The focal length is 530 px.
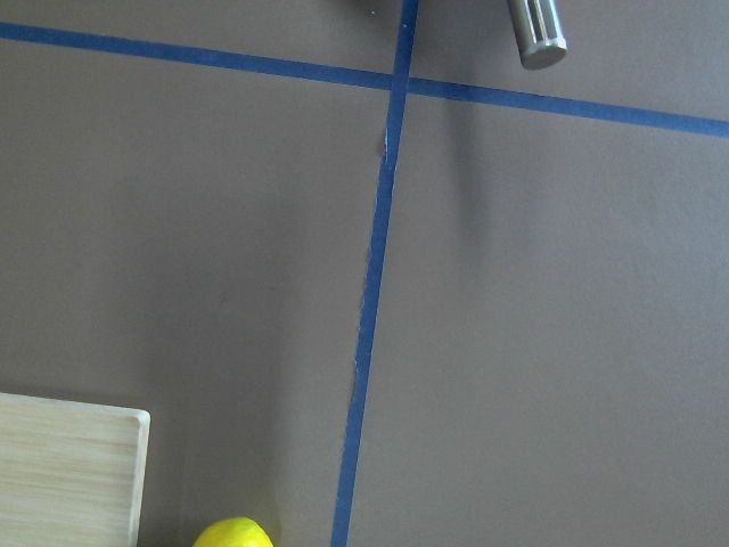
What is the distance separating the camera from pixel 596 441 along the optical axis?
340 mm

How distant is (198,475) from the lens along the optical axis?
0.334 meters

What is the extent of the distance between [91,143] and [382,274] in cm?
20.1

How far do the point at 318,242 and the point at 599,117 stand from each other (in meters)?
0.197

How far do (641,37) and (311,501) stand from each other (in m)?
0.366

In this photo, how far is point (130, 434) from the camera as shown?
0.323 m

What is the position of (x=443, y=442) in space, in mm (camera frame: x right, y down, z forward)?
(50, 110, 338)

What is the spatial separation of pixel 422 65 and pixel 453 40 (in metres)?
0.026

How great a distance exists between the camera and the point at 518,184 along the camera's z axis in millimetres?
337

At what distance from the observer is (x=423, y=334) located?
337 mm

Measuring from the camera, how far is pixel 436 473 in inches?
13.30

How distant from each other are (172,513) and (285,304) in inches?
5.92

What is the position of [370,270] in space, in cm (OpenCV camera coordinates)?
(0.3, -0.1, 33.6)

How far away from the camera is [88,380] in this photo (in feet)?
1.089

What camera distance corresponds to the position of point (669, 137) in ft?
1.113

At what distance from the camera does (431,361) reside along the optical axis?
337 millimetres

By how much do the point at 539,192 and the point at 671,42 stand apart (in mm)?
130

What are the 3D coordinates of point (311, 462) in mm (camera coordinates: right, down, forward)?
(-35, 121, 336)
